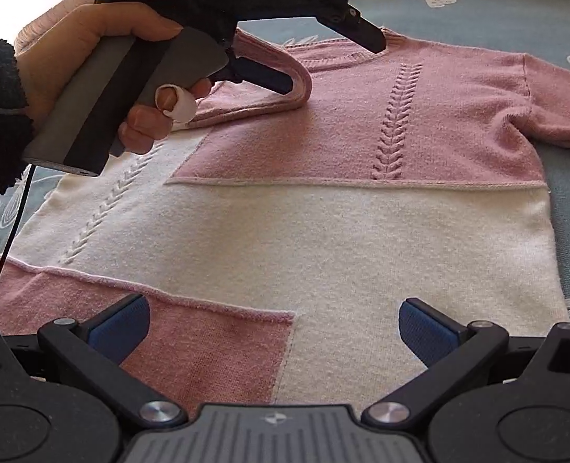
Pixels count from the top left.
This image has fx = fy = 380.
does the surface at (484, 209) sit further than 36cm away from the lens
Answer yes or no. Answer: No
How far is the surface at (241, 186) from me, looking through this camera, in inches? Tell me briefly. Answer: The z-distance from the camera to the surface at (241, 186) is 11.3in.
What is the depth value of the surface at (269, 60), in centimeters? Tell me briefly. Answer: The surface at (269, 60) sits 30.0cm from the camera.
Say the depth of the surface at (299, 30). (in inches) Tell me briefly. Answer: The surface at (299, 30) is at a depth of 21.0in.
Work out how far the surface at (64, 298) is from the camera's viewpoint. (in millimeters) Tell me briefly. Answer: The surface at (64, 298) is at a depth of 247mm.
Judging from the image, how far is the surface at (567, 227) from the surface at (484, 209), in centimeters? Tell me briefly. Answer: The vector from the surface at (567, 227) to the surface at (484, 209) has a length of 5.8cm.
